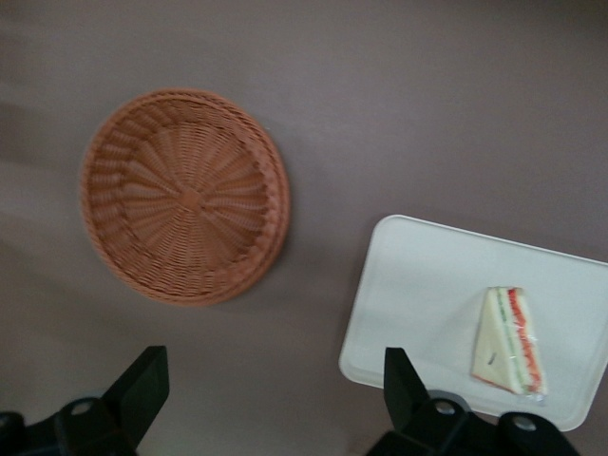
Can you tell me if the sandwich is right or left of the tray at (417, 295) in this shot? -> right
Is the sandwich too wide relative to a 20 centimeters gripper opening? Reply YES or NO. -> NO
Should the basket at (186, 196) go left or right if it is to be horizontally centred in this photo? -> right
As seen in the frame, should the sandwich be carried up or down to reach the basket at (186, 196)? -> up
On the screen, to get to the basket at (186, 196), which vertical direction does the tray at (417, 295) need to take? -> up
